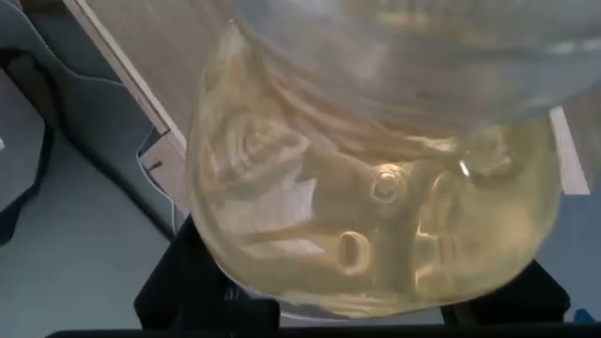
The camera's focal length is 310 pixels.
Can you estimate how far point (105,203) is from point (112,123) (centimeters)? They're about 25.4 cm apart.
Give me the depth of point (107,139). Use centimeters. About 91.7 cm from the camera.
Estimate depth: point (102,19). Use centimeters. The depth is 33.8 cm.
